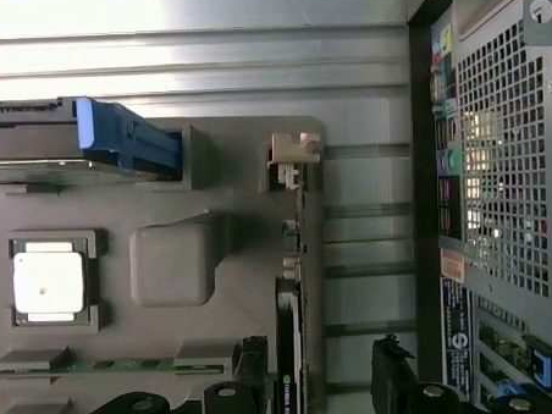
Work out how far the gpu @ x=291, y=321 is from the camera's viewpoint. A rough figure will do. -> 24 centimetres
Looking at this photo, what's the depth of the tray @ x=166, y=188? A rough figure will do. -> 28 centimetres
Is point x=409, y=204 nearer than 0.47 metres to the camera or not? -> yes
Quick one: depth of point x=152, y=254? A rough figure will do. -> 18 centimetres
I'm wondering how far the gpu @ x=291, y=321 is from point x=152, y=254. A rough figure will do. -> 9 centimetres
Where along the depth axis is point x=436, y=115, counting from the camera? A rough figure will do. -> 29 centimetres
